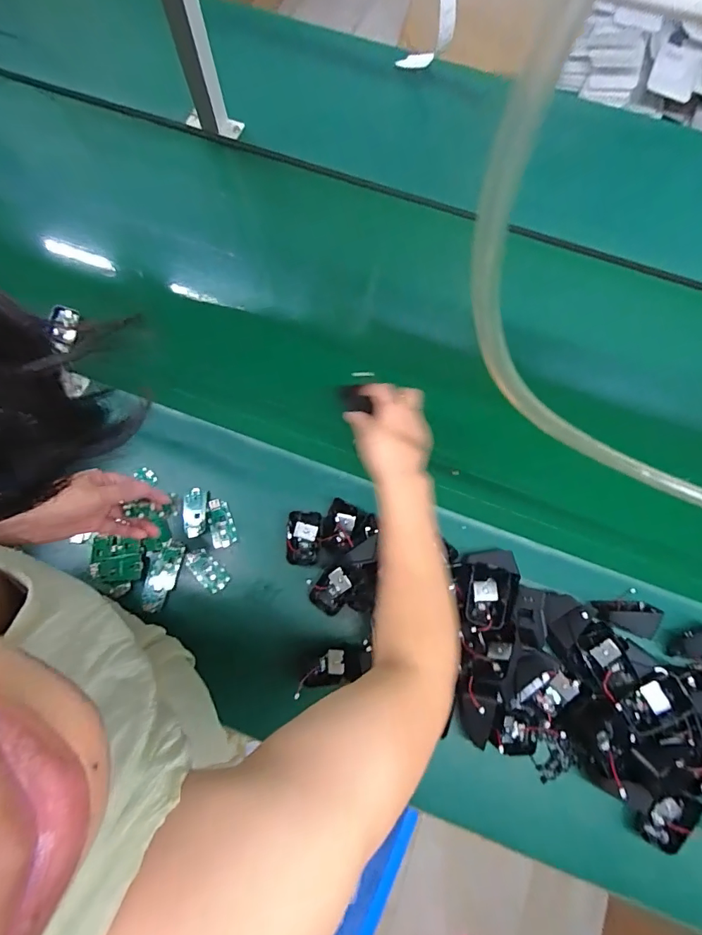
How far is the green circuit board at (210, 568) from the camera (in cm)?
58.4
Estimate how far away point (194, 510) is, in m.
0.599
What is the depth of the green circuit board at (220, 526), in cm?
60.2
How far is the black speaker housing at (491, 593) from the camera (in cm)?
51.4
